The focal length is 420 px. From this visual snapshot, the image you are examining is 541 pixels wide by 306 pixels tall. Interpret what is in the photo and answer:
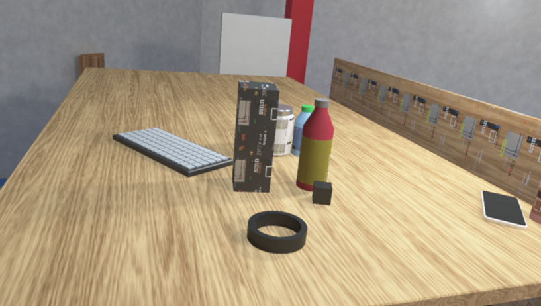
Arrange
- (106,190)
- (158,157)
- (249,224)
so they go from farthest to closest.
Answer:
(158,157) > (106,190) > (249,224)

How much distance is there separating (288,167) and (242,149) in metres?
0.21

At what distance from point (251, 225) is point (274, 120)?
0.22 meters

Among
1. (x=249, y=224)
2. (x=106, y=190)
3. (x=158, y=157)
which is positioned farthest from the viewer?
(x=158, y=157)

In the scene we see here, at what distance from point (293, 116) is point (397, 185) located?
0.977 ft

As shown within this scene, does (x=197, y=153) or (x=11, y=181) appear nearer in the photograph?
(x=11, y=181)

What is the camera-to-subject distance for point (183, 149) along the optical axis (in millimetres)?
976

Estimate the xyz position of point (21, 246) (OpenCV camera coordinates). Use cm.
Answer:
(-34.7, 13.0, 58.4)

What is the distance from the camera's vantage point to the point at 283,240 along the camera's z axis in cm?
61.7

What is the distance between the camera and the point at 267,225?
70.1 cm

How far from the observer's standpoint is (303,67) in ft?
9.26

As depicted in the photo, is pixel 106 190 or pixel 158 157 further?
pixel 158 157

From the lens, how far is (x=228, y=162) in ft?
3.08

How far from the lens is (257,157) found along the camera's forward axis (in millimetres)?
801

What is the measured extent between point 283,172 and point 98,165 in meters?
0.40

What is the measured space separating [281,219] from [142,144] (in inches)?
17.62

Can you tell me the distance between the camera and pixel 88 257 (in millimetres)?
574

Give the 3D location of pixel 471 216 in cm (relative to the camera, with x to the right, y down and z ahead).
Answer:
(39.3, 12.4, 81.3)

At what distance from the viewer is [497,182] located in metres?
1.31

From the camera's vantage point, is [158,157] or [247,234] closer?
[247,234]

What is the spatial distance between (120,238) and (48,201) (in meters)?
0.18

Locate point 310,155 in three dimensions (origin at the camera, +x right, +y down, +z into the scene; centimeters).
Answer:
(8.1, 0.6, 83.1)

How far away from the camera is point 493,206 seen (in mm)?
849
